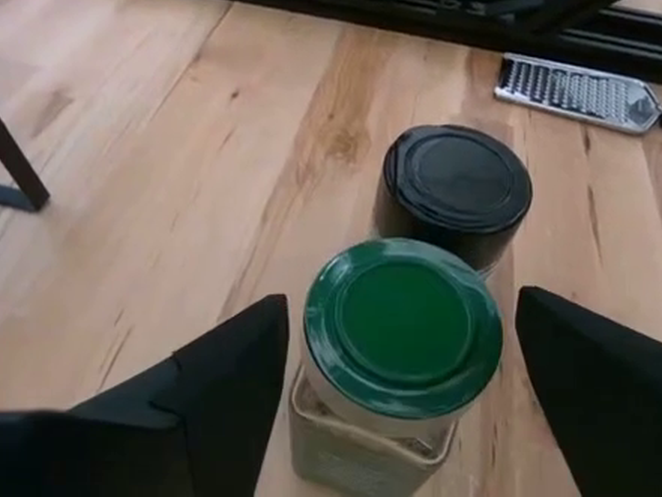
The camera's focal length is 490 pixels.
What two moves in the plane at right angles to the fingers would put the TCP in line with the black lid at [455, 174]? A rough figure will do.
Jog 18 millimetres right and 23 millimetres up.
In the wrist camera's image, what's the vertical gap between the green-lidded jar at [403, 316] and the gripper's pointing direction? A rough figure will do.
A correction of 1 millimetre up.
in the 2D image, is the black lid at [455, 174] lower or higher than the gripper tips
The black lid at [455, 174] is higher in the 2D image.
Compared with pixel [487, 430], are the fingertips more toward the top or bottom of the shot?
The fingertips are closer to the top edge than pixel [487, 430].
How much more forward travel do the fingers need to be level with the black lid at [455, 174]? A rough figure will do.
About 42 millimetres, forward only.
